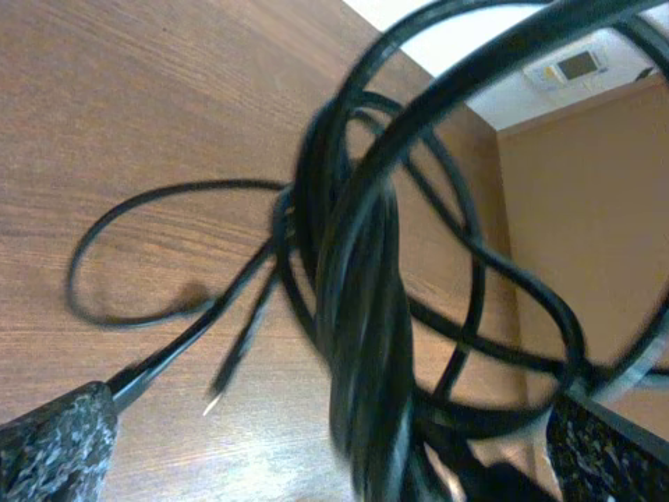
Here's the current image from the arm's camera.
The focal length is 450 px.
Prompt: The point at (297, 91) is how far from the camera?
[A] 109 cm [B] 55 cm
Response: B

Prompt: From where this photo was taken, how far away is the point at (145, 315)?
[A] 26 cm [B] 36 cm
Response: B

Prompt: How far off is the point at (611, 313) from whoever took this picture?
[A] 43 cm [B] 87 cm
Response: B

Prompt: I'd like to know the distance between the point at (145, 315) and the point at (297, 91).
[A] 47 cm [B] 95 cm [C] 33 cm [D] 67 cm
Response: C

